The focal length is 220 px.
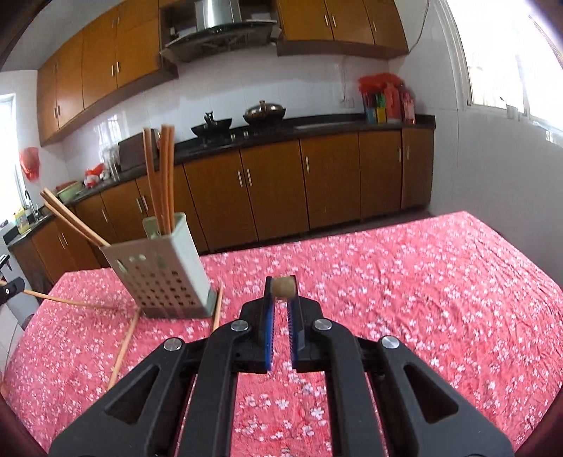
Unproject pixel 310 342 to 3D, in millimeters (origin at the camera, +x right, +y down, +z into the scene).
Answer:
(10, 40, 69)

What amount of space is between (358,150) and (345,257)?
1.213 metres

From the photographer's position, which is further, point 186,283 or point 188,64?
point 188,64

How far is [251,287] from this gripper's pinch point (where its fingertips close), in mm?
218

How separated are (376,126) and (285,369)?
60.39 inches

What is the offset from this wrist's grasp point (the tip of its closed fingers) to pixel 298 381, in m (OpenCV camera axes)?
(0.018, 0.124, 0.058)

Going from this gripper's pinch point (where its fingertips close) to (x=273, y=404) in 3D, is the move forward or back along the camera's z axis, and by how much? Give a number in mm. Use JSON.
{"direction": "forward", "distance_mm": 37}

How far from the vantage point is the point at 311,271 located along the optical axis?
351mm

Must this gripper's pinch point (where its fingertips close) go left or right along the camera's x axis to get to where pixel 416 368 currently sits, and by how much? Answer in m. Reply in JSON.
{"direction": "right", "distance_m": 0.040}

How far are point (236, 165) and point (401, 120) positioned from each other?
138.0cm

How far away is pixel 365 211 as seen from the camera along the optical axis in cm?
158.0

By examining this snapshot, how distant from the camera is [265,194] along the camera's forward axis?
1.412 metres

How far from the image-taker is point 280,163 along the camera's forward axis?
4.377 ft

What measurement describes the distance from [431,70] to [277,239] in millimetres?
1890

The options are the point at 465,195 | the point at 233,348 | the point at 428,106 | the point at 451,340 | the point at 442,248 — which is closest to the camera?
the point at 233,348

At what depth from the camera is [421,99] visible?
1.325 m

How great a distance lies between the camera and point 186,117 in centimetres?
157.1

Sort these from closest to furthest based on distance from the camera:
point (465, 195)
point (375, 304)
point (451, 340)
point (451, 340) → point (375, 304) → point (465, 195)

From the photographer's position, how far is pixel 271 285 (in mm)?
107

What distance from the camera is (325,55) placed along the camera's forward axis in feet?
4.781

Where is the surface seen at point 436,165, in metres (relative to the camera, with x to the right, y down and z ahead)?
(1.298, -0.528, 1.418)

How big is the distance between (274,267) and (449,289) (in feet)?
0.969

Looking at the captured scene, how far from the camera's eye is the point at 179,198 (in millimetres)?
1333

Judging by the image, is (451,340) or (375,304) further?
(375,304)

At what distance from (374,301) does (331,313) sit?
64mm

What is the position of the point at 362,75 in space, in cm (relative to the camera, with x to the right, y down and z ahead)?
(76.5, -144.2, 156.5)
